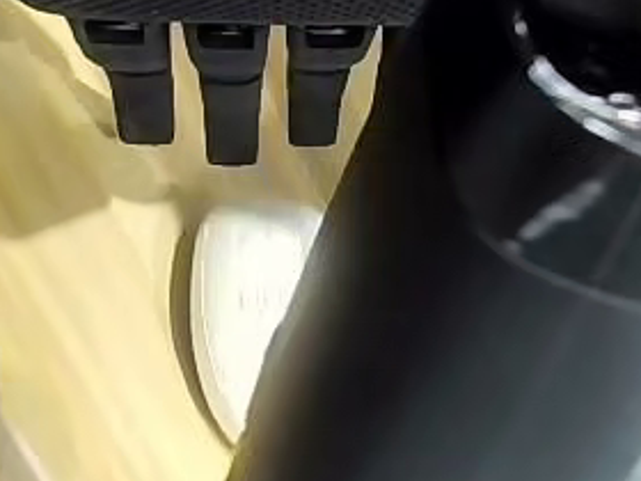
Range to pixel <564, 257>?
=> Somewhere near 5.4 centimeters.
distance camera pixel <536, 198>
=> Estimated at 5.2 centimeters.
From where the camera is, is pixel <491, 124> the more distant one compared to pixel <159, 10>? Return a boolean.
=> false
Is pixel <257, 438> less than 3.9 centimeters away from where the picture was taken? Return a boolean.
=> false
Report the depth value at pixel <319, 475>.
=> Roughly 7.1 centimeters.
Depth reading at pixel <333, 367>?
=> It's 6.7 centimeters away.
